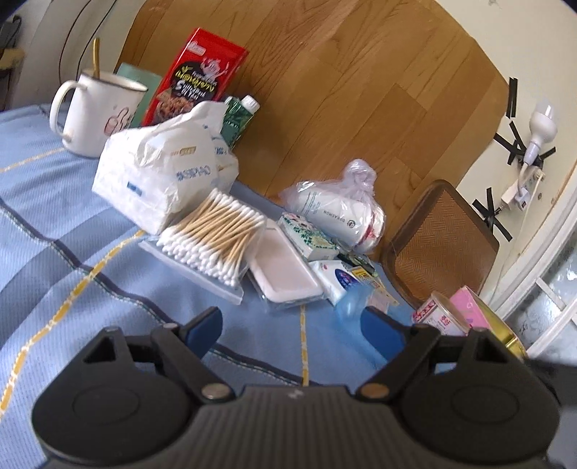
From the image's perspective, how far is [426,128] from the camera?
447 millimetres

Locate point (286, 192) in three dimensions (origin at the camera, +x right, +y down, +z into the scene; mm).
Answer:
(-13, -86, 421)

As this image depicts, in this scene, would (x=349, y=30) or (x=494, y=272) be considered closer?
(x=349, y=30)

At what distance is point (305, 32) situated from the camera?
35.2 centimetres

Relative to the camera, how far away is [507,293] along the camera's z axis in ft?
2.12

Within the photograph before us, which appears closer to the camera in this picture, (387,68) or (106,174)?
(106,174)

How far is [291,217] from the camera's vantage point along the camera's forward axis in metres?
0.35

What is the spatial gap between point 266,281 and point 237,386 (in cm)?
9.2

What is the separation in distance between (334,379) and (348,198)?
0.31 meters

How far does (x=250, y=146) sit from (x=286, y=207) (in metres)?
0.14

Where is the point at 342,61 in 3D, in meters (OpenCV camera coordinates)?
(0.083, -0.326, 0.384)

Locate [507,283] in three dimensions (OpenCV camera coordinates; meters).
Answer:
(0.670, 0.115, 0.644)

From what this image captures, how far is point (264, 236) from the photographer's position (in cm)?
25.1

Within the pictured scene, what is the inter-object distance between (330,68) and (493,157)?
1.411ft

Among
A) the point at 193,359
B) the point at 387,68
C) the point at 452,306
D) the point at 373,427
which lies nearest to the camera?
the point at 373,427

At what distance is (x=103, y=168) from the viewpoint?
0.17m

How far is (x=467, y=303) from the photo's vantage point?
39.3 centimetres

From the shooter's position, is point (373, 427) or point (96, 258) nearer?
point (373, 427)

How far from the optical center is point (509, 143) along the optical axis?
18.01 inches

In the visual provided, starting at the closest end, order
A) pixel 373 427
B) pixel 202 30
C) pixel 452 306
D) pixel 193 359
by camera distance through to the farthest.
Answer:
pixel 373 427 < pixel 193 359 < pixel 202 30 < pixel 452 306

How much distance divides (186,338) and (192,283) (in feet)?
0.27

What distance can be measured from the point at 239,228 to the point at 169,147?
0.08 m

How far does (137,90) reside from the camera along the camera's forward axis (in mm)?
203
